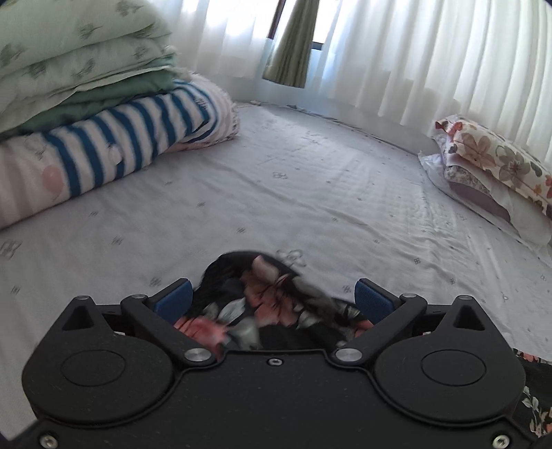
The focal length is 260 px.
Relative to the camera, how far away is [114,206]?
33.3 cm

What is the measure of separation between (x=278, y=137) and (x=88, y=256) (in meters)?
0.708

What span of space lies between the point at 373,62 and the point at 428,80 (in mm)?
327

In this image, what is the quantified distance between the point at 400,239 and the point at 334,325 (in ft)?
0.941

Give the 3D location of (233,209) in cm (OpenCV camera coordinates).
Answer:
(-6.4, -1.1, 40.5)

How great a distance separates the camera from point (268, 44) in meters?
1.229

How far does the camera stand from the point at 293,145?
0.803 meters

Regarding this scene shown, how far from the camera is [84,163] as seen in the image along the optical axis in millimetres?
319

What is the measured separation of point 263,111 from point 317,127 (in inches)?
10.76

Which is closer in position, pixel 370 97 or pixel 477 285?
pixel 477 285

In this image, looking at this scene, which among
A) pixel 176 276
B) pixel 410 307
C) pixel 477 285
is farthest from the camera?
pixel 477 285

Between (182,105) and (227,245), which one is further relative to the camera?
(182,105)

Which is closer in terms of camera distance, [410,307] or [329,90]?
[410,307]

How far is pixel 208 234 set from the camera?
1.112ft

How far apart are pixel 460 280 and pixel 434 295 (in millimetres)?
116

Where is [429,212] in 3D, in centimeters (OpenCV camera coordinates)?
(42.1, -1.0, 61.9)

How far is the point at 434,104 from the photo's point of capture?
1.127m

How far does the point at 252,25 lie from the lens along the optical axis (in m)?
1.050

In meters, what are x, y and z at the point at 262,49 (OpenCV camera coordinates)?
(-0.068, -0.918, 1.223)

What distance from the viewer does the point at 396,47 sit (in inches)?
42.48

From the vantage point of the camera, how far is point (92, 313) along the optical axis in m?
0.069

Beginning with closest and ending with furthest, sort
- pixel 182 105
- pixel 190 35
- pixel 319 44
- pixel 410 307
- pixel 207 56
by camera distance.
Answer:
pixel 410 307 < pixel 182 105 < pixel 190 35 < pixel 207 56 < pixel 319 44

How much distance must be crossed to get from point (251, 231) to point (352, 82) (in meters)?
1.298
